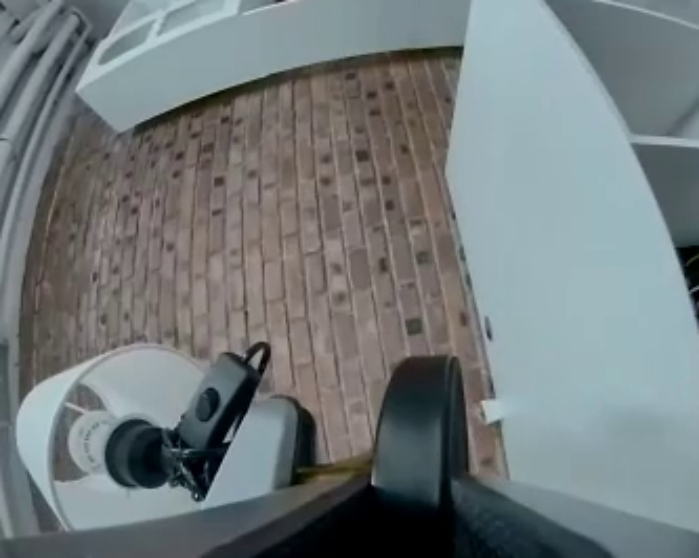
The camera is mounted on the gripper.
measured depth of point (582, 307)	29 cm
measured depth of point (622, 160)	20 cm
depth to point (580, 40)	41 cm
farther from lens, point (267, 288) or point (427, 68)	Point (427, 68)
point (439, 61) depth value	106 cm
real distance point (427, 68) to point (439, 61)	6 cm
viewer distance to point (397, 284)	83 cm
